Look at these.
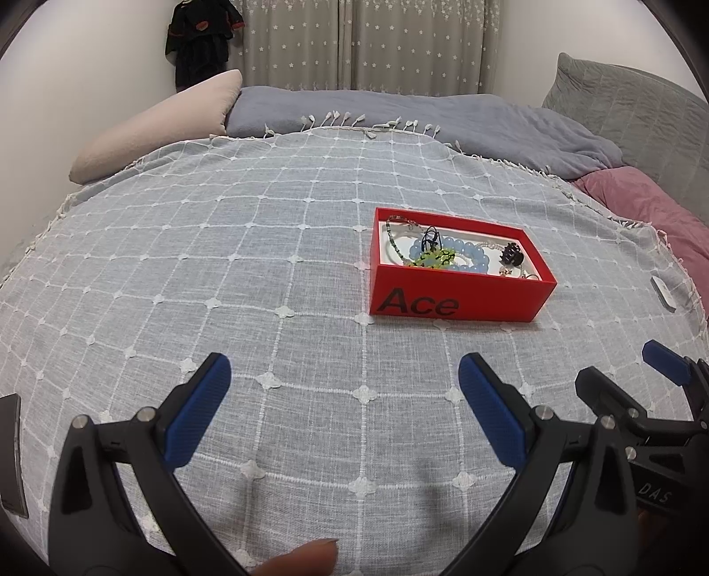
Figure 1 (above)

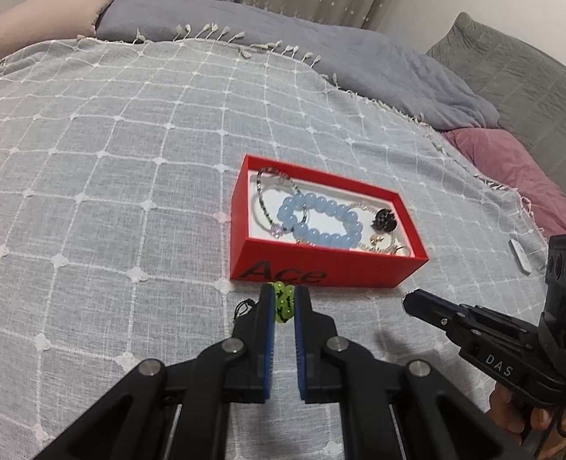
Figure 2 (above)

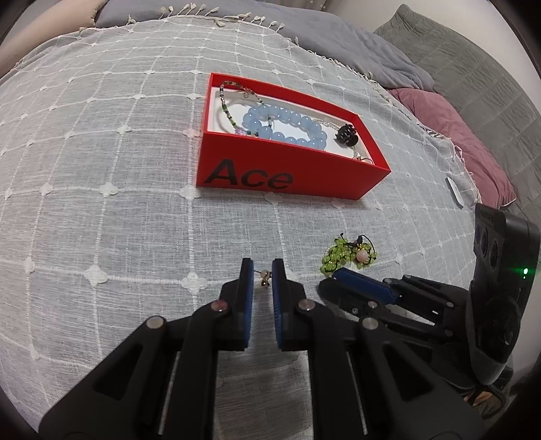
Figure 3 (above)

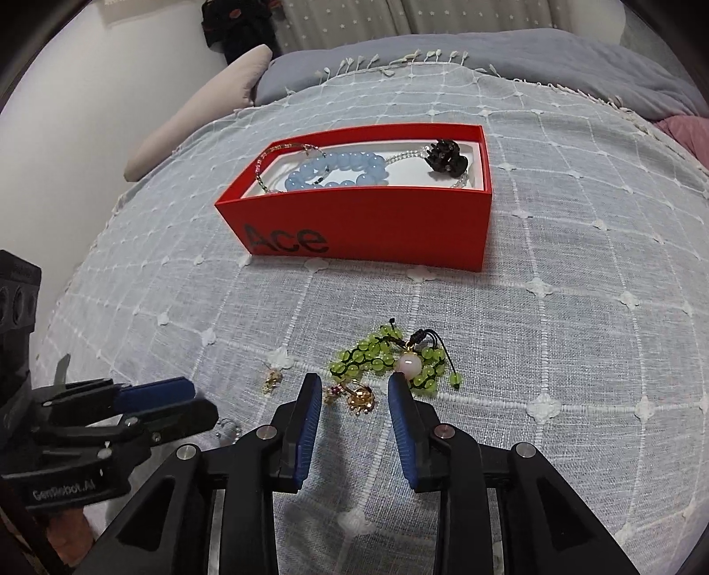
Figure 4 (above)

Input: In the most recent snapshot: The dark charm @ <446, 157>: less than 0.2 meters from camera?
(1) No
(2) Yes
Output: 2
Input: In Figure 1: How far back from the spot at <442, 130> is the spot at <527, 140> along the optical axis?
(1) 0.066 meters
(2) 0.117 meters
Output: 2
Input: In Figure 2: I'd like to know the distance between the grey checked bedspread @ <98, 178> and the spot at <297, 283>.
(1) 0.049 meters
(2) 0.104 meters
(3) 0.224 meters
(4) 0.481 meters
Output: 3
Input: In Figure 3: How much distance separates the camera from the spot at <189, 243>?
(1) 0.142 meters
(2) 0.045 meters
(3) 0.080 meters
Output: 1
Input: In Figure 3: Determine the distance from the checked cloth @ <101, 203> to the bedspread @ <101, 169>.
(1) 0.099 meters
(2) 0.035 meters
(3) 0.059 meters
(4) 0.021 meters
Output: 2
